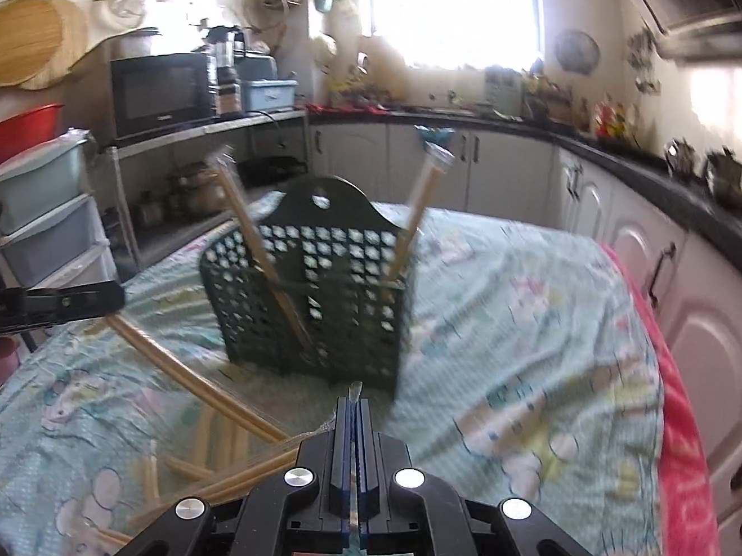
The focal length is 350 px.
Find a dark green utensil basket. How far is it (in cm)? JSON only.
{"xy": [331, 247], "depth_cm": 30.5}
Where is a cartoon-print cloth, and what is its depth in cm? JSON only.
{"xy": [531, 391], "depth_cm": 27.4}
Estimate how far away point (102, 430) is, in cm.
25.2
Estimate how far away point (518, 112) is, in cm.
160.0
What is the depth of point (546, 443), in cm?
23.2
